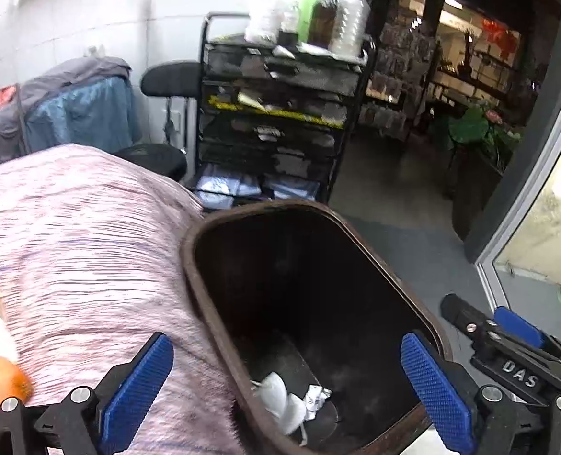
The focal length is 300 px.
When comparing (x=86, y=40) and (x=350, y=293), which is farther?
(x=86, y=40)

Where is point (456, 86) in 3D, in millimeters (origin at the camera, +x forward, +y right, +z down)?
(3104, 2321, -1953)

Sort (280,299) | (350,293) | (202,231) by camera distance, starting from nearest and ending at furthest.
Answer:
1. (202,231)
2. (350,293)
3. (280,299)

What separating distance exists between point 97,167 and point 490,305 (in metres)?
1.59

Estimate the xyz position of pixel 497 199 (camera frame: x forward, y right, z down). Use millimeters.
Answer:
(1182, 1081, -166)

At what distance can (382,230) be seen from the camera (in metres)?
1.51

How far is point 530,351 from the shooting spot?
0.335ft

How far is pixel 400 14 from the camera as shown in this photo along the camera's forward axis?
195.1cm

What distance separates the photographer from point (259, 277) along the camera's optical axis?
44.6cm

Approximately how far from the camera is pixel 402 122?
8.296ft

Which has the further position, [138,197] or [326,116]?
[326,116]

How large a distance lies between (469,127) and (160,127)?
67.29 inches

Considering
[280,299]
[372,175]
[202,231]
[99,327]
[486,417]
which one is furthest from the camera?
[372,175]

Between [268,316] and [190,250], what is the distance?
0.932 feet

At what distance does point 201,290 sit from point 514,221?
1.47 meters

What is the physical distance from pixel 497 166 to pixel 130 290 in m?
1.91

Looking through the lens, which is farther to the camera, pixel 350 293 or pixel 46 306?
pixel 350 293

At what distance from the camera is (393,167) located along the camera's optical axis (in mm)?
2225

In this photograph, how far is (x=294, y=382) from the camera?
1.588 feet

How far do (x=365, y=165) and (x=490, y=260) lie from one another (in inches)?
46.78

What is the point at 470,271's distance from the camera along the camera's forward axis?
135.0 cm

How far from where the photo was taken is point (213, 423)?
17.0 centimetres

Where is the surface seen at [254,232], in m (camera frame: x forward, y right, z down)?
(0.382, -0.033, 0.006)
